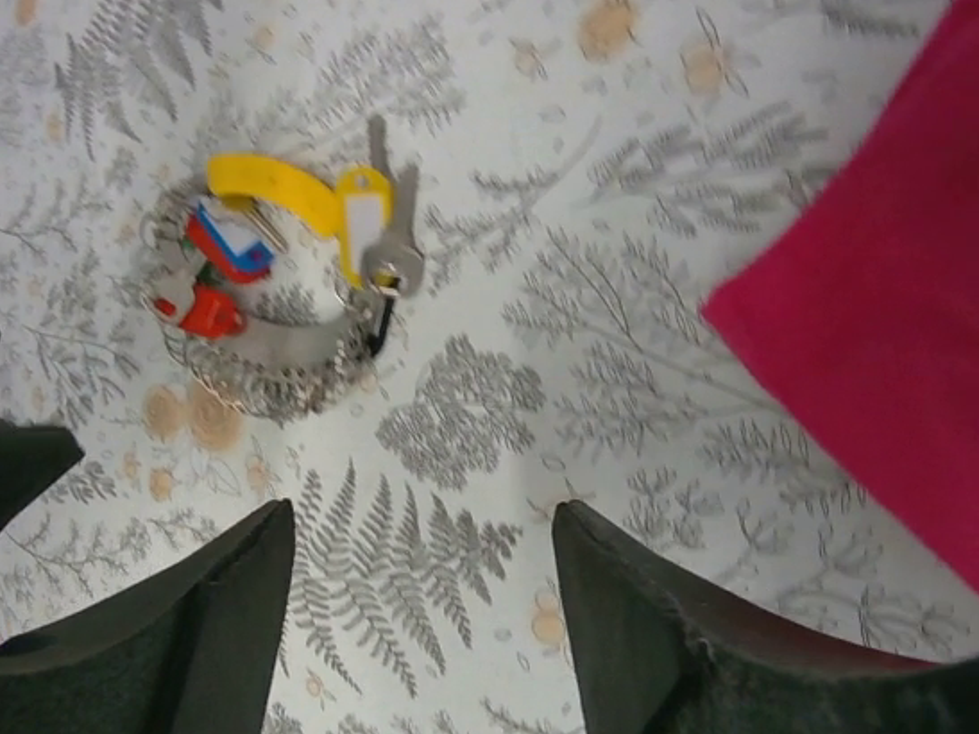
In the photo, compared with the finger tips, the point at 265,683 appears lower.
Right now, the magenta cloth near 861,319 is 131 mm from the gripper tips.
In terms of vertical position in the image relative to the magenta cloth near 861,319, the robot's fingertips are further down.
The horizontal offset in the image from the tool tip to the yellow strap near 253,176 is 76 mm left.
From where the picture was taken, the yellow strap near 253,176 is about 303 mm away.
